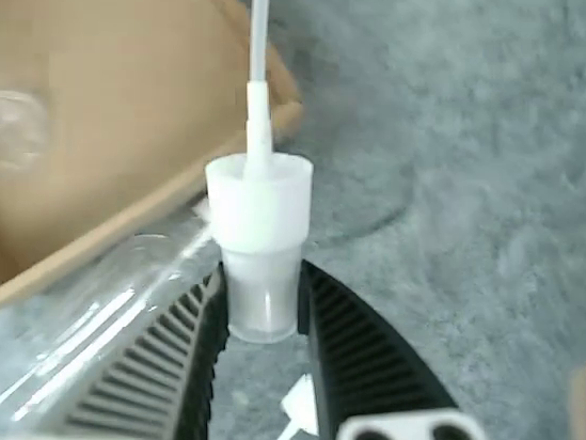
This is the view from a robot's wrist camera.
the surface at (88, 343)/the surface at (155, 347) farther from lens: surface at (88, 343)
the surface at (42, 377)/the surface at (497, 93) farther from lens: surface at (42, 377)
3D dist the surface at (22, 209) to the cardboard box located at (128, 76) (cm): 8
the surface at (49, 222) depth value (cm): 23
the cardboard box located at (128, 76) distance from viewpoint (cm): 22
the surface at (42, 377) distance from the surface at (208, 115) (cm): 16
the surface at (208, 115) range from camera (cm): 22
